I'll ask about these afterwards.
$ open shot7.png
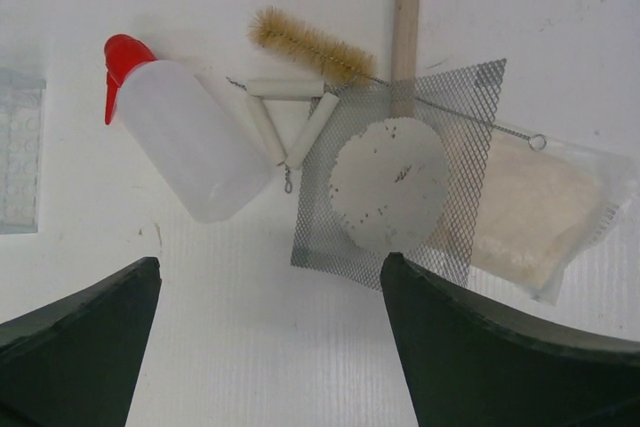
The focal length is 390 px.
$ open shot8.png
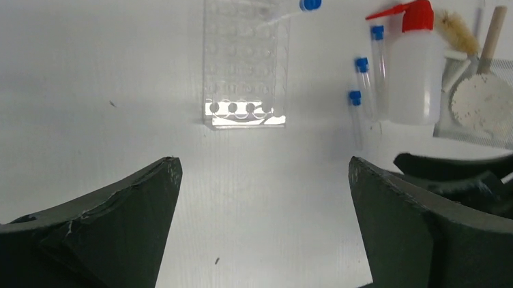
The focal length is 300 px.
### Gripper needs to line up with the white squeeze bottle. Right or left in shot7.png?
left

